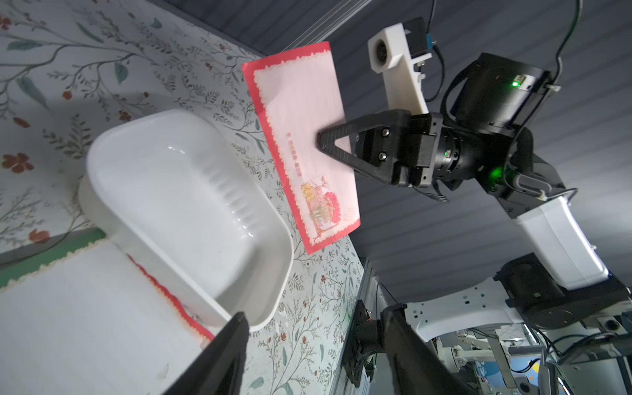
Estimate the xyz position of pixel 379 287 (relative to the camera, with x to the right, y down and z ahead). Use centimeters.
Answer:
(24.2, 32.0, 84.1)

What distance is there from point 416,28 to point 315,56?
0.095 meters

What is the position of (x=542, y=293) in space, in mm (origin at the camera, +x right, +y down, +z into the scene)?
(333, 132, 324)

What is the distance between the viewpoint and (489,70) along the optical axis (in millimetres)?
206

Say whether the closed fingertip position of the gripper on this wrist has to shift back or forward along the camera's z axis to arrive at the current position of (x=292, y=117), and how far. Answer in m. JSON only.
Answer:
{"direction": "forward", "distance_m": 0.090}

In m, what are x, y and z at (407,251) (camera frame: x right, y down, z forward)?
(0.324, 0.182, 0.786)

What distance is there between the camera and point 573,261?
265 millimetres

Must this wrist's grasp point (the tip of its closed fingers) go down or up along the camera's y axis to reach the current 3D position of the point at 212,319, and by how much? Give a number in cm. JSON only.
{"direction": "down", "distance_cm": 6.9}

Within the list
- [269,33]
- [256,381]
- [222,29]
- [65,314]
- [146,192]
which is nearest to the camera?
[65,314]

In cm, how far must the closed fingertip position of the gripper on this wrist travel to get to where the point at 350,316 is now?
53.9

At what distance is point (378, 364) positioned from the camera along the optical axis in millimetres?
594

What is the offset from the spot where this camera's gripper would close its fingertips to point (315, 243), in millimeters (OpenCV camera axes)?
(-1, -9, 121)

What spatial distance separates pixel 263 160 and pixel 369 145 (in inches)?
12.23

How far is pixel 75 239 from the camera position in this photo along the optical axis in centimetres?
19.4

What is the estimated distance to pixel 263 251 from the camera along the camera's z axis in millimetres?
363

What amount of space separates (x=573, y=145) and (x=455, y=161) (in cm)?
60.9

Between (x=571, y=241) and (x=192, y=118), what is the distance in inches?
18.43

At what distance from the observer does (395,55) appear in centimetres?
19.9

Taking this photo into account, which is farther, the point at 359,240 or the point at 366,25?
the point at 359,240

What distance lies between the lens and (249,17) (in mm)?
543

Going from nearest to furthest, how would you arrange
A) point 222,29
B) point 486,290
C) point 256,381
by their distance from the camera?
1. point 256,381
2. point 486,290
3. point 222,29

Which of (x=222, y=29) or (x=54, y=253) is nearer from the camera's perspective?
(x=54, y=253)

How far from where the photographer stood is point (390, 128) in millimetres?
201

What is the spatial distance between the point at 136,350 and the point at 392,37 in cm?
34.6

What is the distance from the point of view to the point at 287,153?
18.9 cm

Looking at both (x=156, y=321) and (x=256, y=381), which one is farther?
(x=256, y=381)

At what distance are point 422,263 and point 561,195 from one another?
0.593 meters
